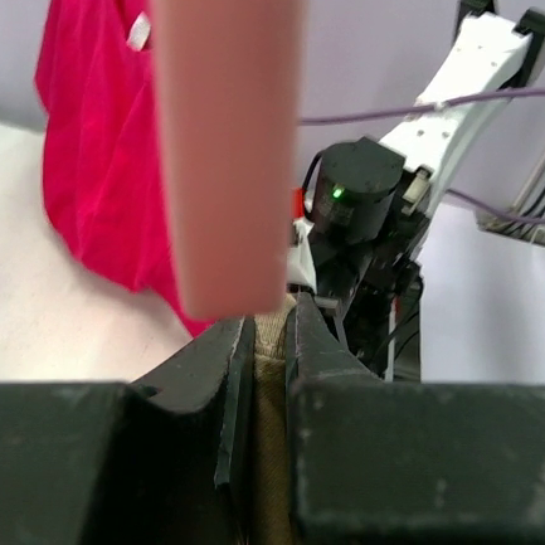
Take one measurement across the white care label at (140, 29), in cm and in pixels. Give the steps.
Actual size ≈ 3.6 cm
Edges: (133, 48), (146, 16)
Size in pixels = √((146 − 133)² + (48 − 16)²) = 35 px
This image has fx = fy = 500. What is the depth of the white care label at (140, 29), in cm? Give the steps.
Distance = focal length × actual size / size in pixels = 500 × 3.6 / 35 = 51.4 cm
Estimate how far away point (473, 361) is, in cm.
64.1
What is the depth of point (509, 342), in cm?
67.6
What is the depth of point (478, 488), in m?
0.031
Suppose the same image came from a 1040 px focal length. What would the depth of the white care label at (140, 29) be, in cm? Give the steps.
Distance = focal length × actual size / size in pixels = 1040 × 3.6 / 35 = 107.0 cm
